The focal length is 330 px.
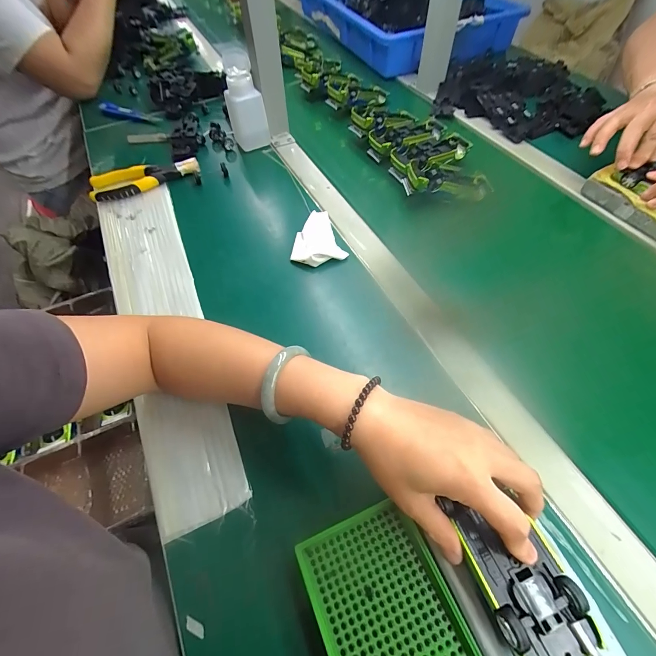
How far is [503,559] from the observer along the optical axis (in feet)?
0.722

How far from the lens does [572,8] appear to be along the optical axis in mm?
1183

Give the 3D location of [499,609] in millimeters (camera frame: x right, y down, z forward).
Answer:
(107, 175, 208)

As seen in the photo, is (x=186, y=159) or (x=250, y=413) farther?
(x=186, y=159)

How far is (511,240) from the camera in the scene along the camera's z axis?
60.9 centimetres

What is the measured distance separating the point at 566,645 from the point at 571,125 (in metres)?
0.725

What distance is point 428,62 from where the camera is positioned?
640 millimetres

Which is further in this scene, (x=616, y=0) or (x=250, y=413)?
(x=616, y=0)

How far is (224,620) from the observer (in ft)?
0.815

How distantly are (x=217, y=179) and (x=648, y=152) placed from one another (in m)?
0.627

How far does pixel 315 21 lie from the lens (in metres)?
0.963

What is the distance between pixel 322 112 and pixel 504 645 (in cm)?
80.0

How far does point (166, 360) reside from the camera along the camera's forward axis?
0.294 m

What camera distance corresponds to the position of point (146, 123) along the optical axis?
0.662 metres

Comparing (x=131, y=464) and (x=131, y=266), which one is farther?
(x=131, y=464)

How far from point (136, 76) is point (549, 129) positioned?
908 millimetres

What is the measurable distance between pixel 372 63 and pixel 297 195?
18.37 inches

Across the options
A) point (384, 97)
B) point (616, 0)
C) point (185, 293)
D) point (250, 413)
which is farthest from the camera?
point (616, 0)

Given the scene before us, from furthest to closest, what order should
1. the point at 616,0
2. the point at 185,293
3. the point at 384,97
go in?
the point at 616,0 > the point at 384,97 > the point at 185,293

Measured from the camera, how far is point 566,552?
26.4cm

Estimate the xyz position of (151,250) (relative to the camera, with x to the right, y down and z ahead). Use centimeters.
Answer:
(-24.8, -10.9, 46.9)

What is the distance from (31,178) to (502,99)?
110.1cm

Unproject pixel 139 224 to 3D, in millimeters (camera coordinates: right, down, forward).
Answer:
(-276, -150, 488)
